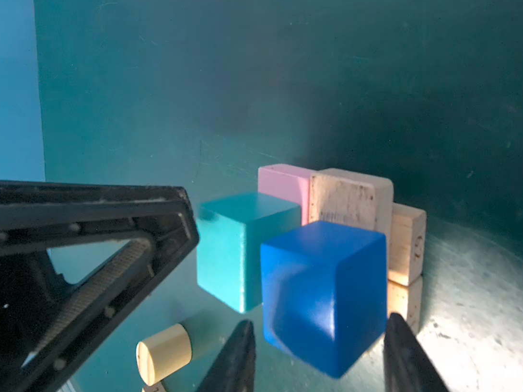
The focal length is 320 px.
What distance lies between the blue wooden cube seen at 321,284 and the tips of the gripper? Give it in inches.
0.8

